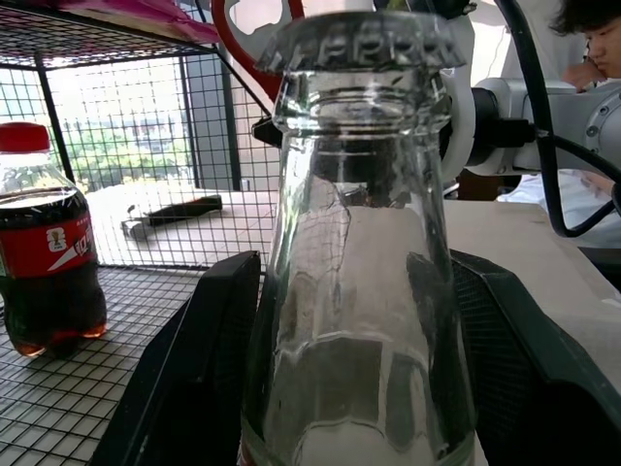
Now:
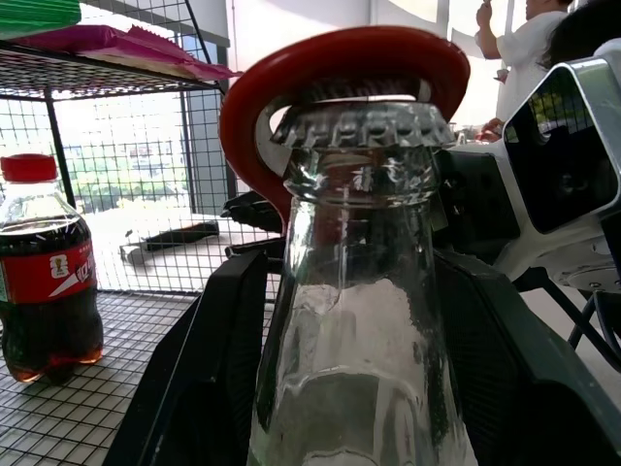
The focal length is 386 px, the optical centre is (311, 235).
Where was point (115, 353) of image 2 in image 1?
[119, 327]
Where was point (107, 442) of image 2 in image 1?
[111, 414]
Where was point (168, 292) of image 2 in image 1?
[171, 266]
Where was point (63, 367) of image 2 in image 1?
[67, 341]
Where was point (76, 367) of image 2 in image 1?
[80, 341]
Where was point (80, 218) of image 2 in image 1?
[77, 191]
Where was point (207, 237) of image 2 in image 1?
[209, 212]
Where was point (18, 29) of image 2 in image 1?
out of view
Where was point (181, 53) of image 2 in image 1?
[174, 9]
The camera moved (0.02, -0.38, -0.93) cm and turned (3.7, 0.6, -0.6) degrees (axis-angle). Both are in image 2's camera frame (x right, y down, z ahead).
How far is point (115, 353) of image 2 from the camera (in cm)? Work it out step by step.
In image 1: (119, 327)
Lens distortion: small
Without the rotation = (119, 327) rotated by (-3.7, -0.6, 0.6) degrees = (109, 352)
Shift in x = 109 − 115 = -6 px, too small to triangulate
Depth by eye ≈ 31.1 cm
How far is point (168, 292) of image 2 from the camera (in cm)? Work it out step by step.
In image 1: (171, 266)
Lens distortion: small
Without the rotation = (171, 266) rotated by (-3.7, -0.6, 0.6) degrees = (165, 290)
Shift in x = 165 − 168 = -3 px, too small to triangulate
Depth by eye ≈ 41.3 cm
